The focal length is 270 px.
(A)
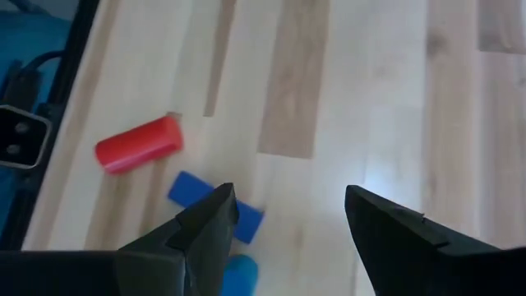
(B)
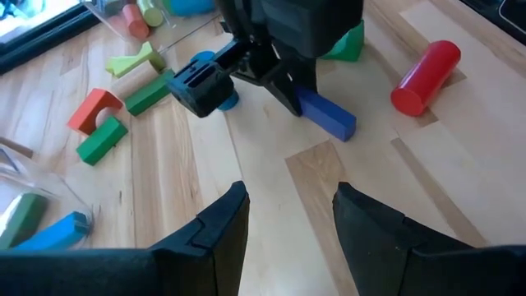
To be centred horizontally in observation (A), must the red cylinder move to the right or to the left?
Right
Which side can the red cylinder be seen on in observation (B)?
Right
